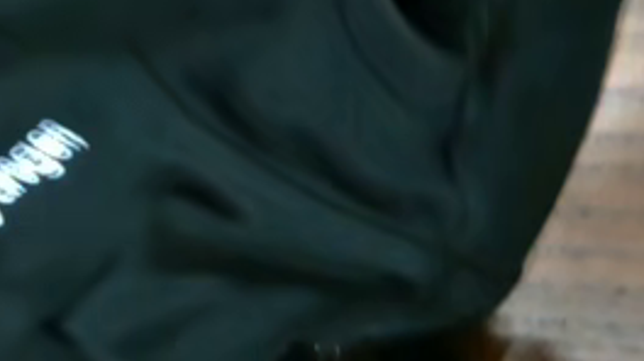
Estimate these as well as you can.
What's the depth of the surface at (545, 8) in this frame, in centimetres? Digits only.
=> 17
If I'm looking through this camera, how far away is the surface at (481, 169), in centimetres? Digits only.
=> 18
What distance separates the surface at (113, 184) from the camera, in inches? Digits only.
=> 8
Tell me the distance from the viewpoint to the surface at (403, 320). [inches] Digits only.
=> 7
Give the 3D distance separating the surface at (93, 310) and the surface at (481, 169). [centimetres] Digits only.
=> 11
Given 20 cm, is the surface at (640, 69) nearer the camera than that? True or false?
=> true
